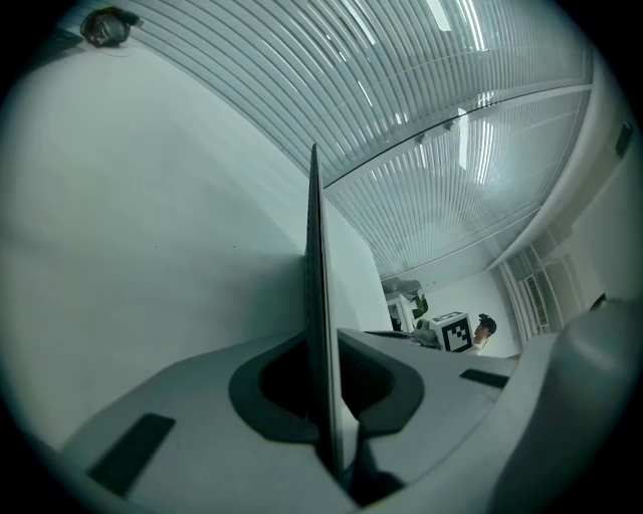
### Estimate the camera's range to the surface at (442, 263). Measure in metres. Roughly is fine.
1.41 m

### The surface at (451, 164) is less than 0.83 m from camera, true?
yes

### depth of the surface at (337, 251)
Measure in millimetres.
395 mm

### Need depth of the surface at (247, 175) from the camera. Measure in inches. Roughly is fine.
8 in

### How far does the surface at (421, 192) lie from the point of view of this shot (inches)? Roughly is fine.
21 in

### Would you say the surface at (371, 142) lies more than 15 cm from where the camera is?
yes

